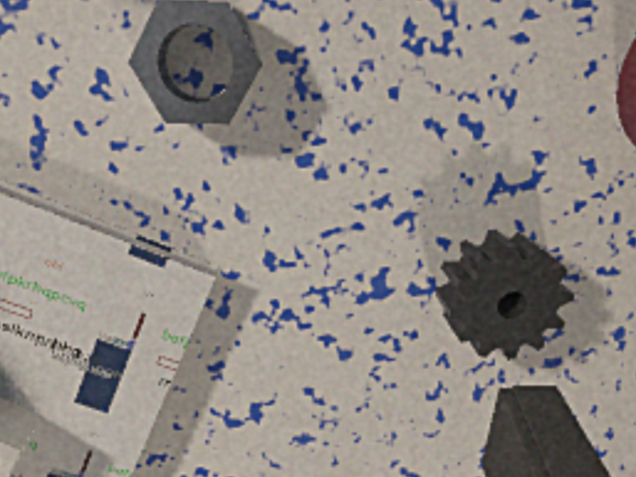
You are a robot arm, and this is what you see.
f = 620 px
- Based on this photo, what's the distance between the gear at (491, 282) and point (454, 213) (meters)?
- 0.033 m
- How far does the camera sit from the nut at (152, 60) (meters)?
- 0.212 m
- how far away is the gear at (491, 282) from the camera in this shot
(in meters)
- 0.243 m
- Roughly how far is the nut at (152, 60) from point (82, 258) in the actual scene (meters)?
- 0.079 m
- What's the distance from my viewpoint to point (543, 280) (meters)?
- 0.244 m
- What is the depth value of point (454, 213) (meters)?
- 0.258 m
